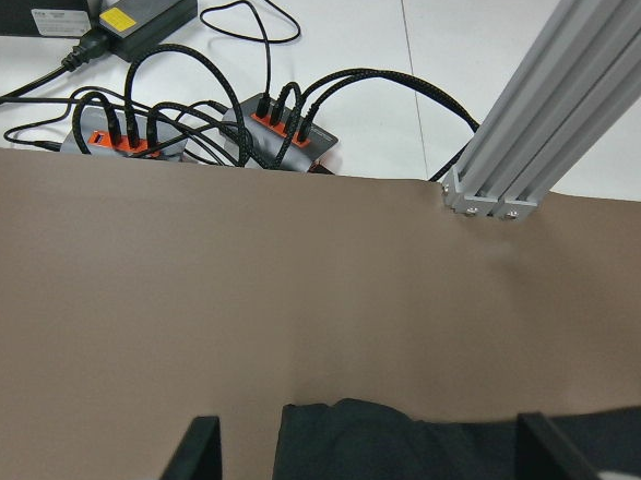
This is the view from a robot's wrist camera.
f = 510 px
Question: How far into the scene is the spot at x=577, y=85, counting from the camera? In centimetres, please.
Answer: 28

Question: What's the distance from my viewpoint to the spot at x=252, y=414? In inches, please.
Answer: 11

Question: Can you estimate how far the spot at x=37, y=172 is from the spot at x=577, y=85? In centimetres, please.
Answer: 34

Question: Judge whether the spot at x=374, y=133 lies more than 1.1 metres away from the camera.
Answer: no

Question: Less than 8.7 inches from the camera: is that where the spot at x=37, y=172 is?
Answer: no

